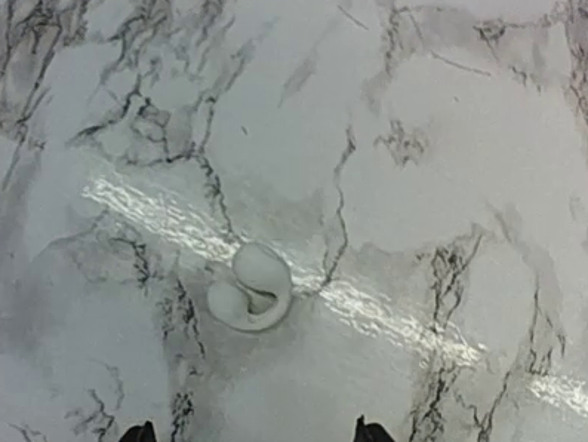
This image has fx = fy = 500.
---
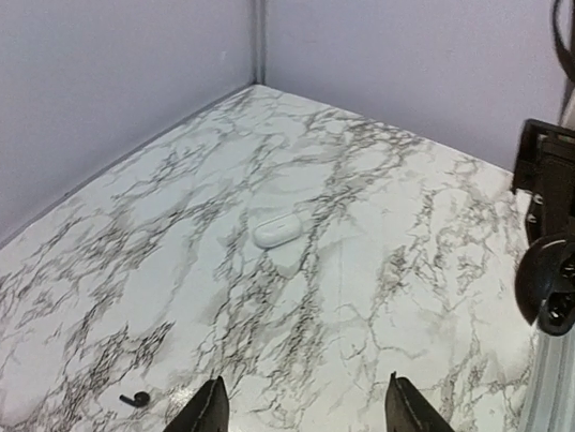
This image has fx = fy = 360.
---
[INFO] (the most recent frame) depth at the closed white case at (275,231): 46.2 cm
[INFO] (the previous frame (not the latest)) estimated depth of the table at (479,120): 16.4 cm
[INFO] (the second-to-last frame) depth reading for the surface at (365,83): 16.7 cm
